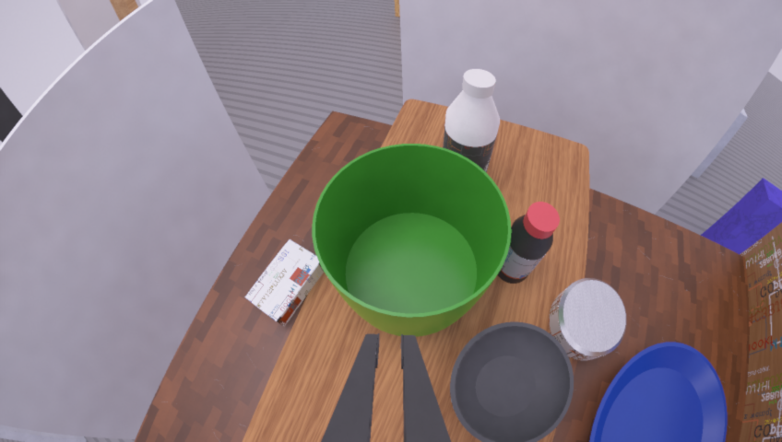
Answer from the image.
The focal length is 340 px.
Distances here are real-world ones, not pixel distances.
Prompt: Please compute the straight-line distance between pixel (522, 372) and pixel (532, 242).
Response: 5.3 in

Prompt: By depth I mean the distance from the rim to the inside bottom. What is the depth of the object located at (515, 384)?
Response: 1.2 in

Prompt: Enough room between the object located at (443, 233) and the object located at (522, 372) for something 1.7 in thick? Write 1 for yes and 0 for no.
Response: 0

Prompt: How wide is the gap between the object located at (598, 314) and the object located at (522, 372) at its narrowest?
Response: 0.3 in

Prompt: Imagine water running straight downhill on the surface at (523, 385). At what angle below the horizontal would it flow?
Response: 0 deg

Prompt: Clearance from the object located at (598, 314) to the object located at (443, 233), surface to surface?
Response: 3.2 in

